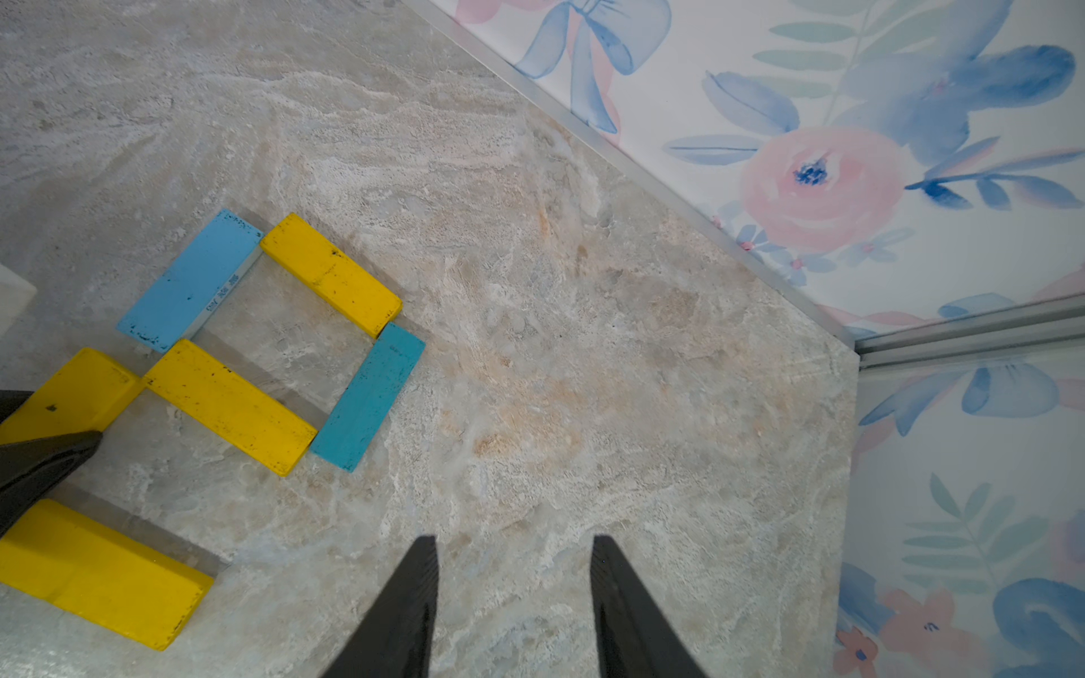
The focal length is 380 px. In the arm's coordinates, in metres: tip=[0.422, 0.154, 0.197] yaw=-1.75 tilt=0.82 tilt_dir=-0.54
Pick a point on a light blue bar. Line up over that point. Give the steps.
Light blue bar: at (175, 307)
Where the gripper would land: (424, 494)
Gap right in the picture: about -0.153 m
Gap up in the picture: about 0.099 m
Picture right, in the arm's axes = (cos(yaw), sin(yaw)) = (cos(-1.75), sin(-1.75)) = (-0.178, -0.984)
Picture up, in the arm's axes = (-sin(yaw), cos(yaw)) = (0.984, -0.178)
Move = gap right * picture right + gap up * picture up = -0.153 * (-0.178, -0.984) + 0.099 * (0.984, -0.178) = (0.125, 0.133) m
New position = tip + move = (0.422, 0.154) + (0.125, 0.133) = (0.547, 0.287) m
Distance to move = sqrt(0.125^2 + 0.133^2) = 0.183 m
Lined up to begin with (within 0.02 m)? 0.183 >= 0.02, so no
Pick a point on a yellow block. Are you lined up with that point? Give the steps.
Yellow block: at (69, 561)
Where the gripper would land: (424, 494)
Gap right in the picture: about -0.170 m
Gap up in the picture: about -0.026 m
Picture right, in the arm's axes = (cos(yaw), sin(yaw)) = (cos(-1.75), sin(-1.75)) = (-0.178, -0.984)
Picture up, in the arm's axes = (-sin(yaw), cos(yaw)) = (0.984, -0.178)
Move = gap right * picture right + gap up * picture up = -0.170 * (-0.178, -0.984) + (-0.026) * (0.984, -0.178) = (0.005, 0.172) m
New position = tip + move = (0.422, 0.154) + (0.005, 0.172) = (0.427, 0.326) m
Distance to move = sqrt(0.005^2 + 0.172^2) = 0.172 m
Lined up (within 0.02 m)? 0.172 >= 0.02, so no
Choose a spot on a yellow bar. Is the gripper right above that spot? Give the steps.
Yellow bar: at (190, 377)
Where the gripper would land: (424, 494)
Gap right in the picture: about -0.138 m
Gap up in the picture: about 0.061 m
Picture right, in the arm's axes = (cos(yaw), sin(yaw)) = (cos(-1.75), sin(-1.75)) = (-0.178, -0.984)
Picture up, in the arm's axes = (-sin(yaw), cos(yaw)) = (0.984, -0.178)
Move = gap right * picture right + gap up * picture up = -0.138 * (-0.178, -0.984) + 0.061 * (0.984, -0.178) = (0.085, 0.125) m
New position = tip + move = (0.422, 0.154) + (0.085, 0.125) = (0.507, 0.279) m
Distance to move = sqrt(0.085^2 + 0.125^2) = 0.151 m
Lined up (within 0.02 m)? 0.151 >= 0.02, so no
